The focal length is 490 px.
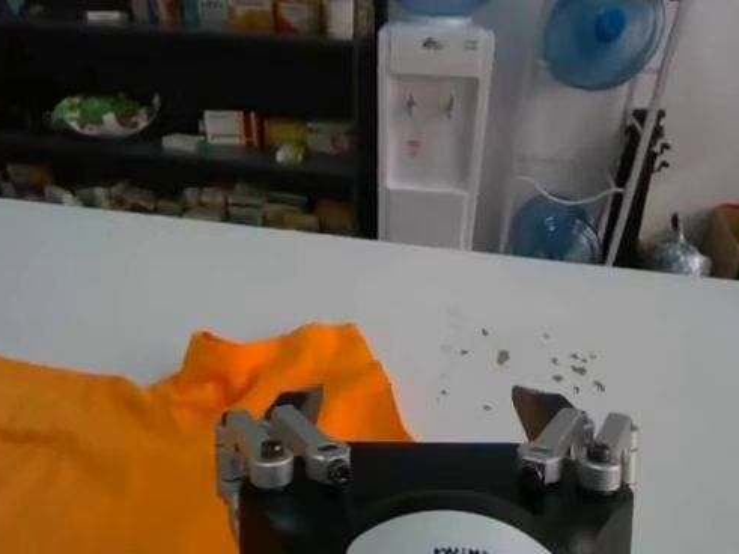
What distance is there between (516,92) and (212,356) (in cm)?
152.9

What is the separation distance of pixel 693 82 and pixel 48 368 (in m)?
1.793

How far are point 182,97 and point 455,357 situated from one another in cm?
180.7

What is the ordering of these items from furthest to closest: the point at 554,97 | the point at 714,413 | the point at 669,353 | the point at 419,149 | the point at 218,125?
the point at 218,125 → the point at 554,97 → the point at 419,149 → the point at 669,353 → the point at 714,413

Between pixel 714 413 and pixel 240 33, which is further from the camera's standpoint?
pixel 240 33

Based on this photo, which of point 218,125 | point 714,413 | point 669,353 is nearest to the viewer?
point 714,413

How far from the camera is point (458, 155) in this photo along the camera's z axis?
55.73 inches

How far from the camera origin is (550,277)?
1.476 ft

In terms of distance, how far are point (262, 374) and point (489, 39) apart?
3.778 feet

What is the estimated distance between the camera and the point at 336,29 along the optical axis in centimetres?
141.7

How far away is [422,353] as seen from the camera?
0.368 meters

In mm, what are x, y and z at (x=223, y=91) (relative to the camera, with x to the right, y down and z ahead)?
(-521, -666, 1794)

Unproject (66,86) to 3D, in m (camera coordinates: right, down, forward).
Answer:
(-1.146, -0.722, 1.922)

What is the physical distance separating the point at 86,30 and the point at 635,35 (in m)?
1.582

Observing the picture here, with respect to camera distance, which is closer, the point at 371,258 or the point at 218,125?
the point at 371,258

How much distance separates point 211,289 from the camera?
0.441 meters

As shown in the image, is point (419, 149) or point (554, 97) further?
point (554, 97)

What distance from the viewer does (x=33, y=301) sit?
430mm

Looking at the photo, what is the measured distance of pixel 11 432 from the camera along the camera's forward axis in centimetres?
31.1

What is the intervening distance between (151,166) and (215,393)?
6.362ft

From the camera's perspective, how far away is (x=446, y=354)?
366 millimetres

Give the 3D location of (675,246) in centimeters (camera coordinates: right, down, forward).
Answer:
(98.8, -10.0, 153.4)

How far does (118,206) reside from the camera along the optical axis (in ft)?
6.877
